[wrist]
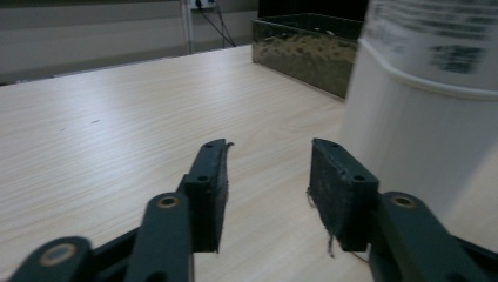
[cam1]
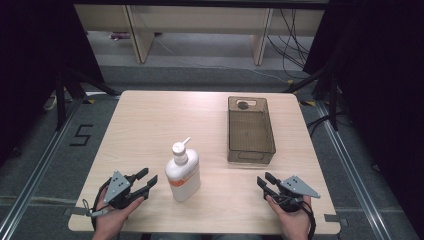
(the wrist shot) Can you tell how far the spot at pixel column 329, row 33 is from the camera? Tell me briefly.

The camera is 51.6 cm from the spot at pixel column 329, row 33.

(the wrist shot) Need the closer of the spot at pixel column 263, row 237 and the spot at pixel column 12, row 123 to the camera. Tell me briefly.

It's the spot at pixel column 263, row 237.

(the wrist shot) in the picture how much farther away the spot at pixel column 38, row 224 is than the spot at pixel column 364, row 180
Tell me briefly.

11.6 cm more distance.

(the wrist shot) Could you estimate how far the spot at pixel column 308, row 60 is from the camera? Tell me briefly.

Depth: 41.6 cm.

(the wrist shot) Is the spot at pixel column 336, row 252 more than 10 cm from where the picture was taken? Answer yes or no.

yes

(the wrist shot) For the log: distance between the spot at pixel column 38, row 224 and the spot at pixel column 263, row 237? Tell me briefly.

I'd say 16.7 cm.

